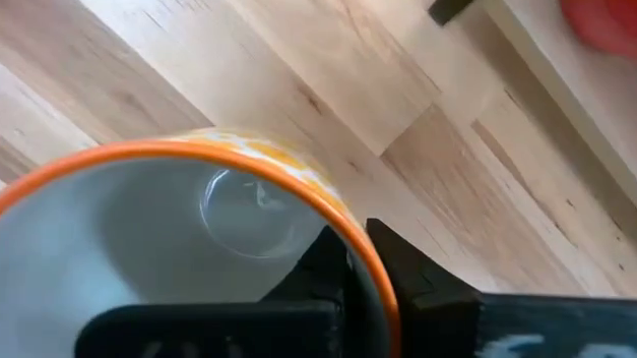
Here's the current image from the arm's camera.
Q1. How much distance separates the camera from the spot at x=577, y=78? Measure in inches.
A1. 4.6 inches

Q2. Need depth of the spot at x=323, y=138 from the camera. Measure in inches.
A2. 6.3 inches

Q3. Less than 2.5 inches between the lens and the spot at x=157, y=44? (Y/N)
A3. N

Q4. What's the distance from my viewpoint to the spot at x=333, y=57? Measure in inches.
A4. 6.0 inches

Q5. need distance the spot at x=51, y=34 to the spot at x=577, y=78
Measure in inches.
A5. 8.4 inches

